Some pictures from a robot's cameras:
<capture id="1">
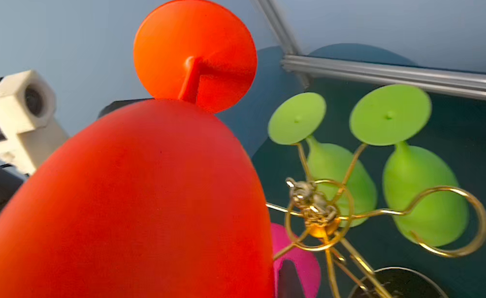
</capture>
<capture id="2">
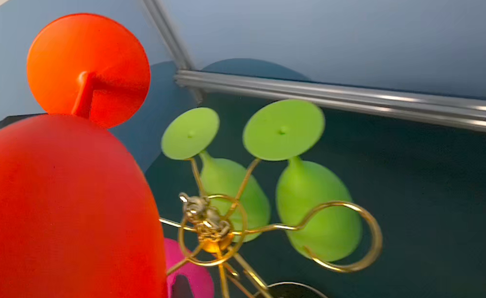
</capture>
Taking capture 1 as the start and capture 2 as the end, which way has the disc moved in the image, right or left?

left

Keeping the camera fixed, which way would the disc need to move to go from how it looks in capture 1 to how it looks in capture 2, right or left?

left

